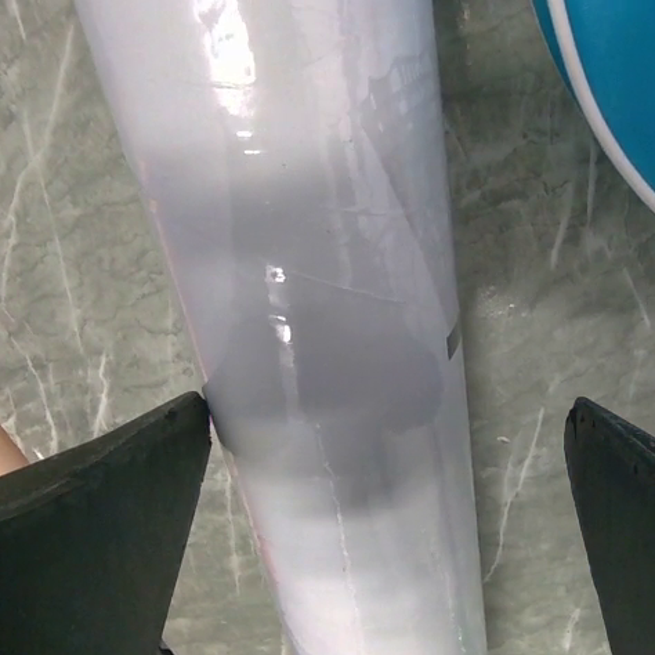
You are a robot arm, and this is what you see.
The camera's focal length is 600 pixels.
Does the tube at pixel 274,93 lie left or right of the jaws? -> left
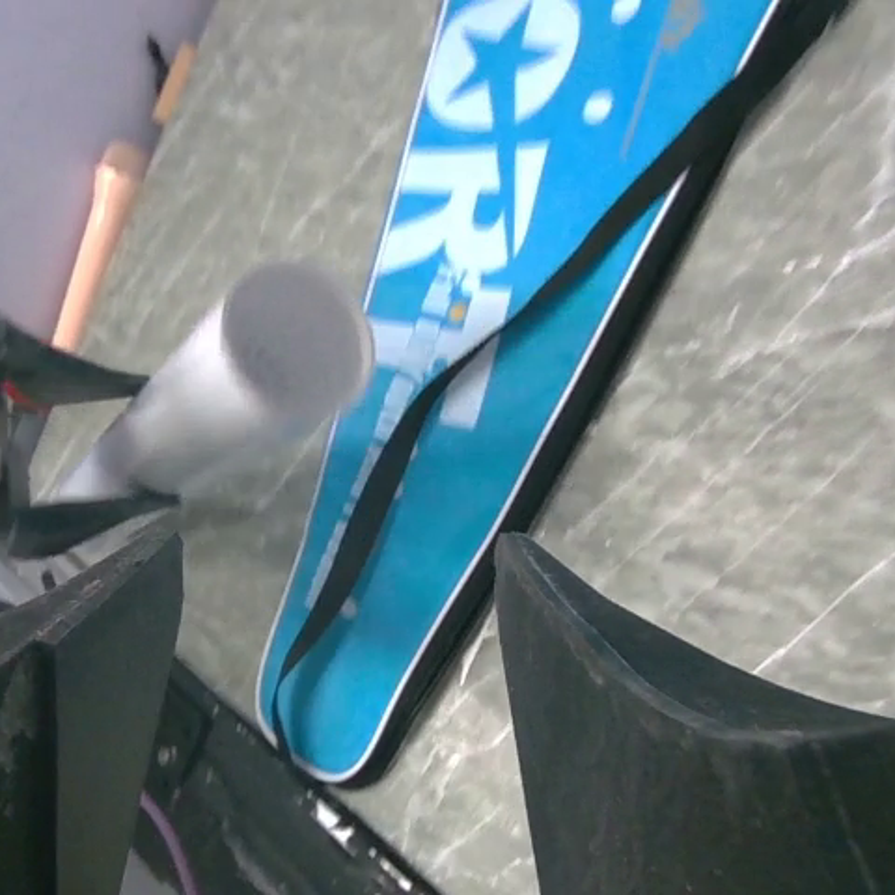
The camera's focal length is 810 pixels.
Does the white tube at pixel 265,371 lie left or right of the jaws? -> left
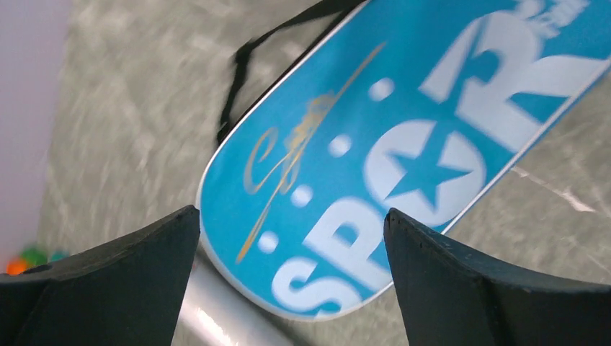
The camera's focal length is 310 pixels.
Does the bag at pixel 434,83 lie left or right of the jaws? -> right
